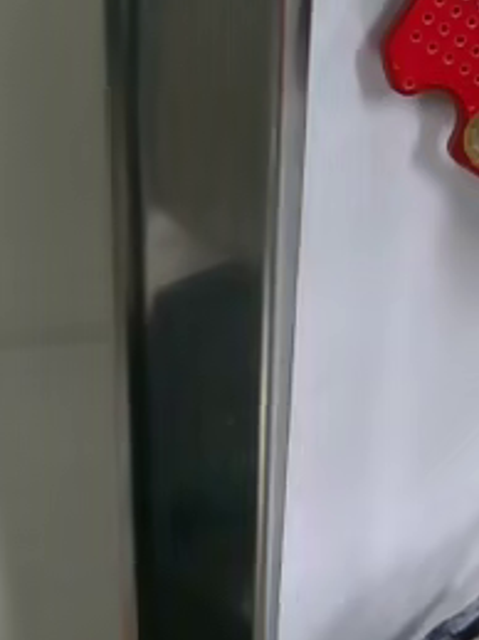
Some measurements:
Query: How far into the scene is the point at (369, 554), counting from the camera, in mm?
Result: 132
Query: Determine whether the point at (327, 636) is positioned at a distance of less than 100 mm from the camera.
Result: no
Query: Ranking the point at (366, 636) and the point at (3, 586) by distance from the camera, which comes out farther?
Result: point at (366, 636)
